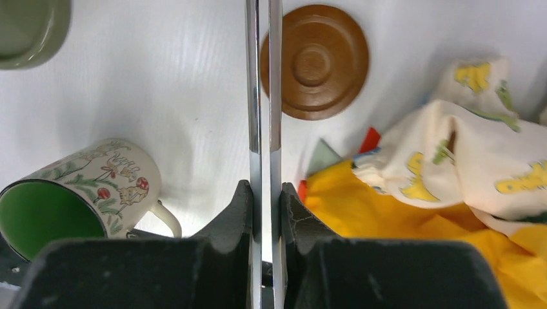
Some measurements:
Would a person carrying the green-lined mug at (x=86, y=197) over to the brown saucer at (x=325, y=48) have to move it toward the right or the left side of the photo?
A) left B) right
B)
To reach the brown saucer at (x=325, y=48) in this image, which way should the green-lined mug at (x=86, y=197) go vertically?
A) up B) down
A)
